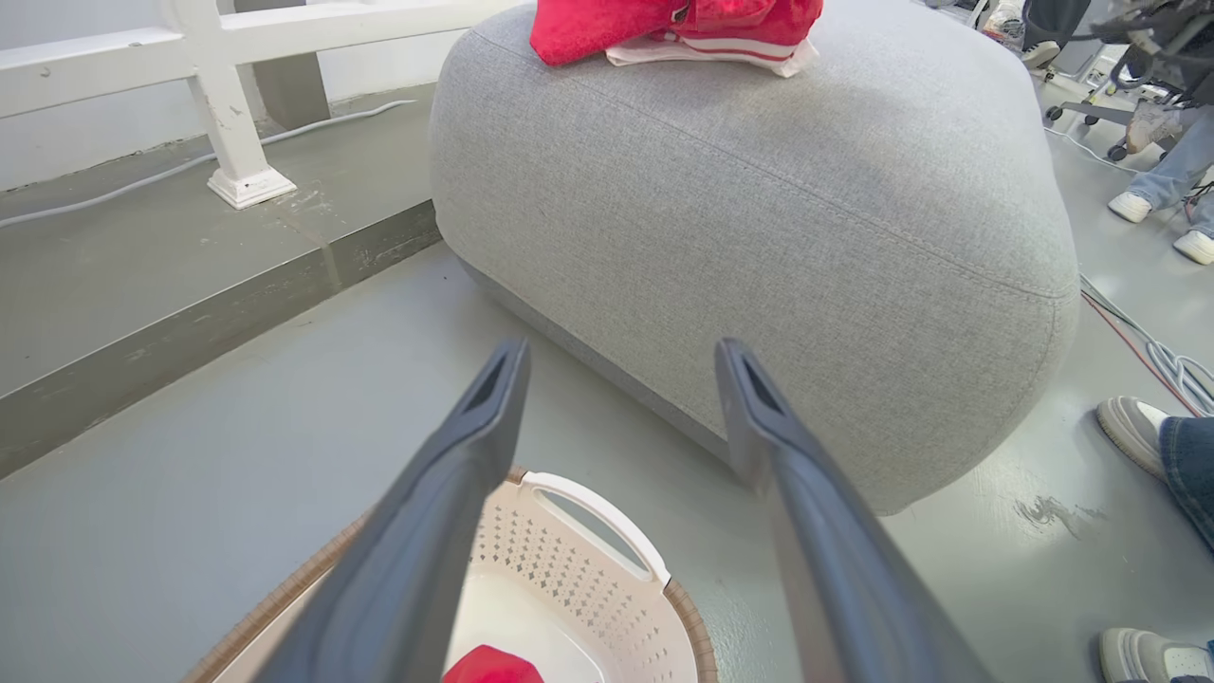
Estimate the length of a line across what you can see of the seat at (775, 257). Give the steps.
Real size ~ 50.3 cm
Edges: (461, 262), (1075, 254)
Size in pixels = sqrt((1075 - 461)**2 + (262 - 254)**2) = 614 px
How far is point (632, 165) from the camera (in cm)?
32.9
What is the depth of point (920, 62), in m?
0.442
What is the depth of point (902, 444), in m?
0.313
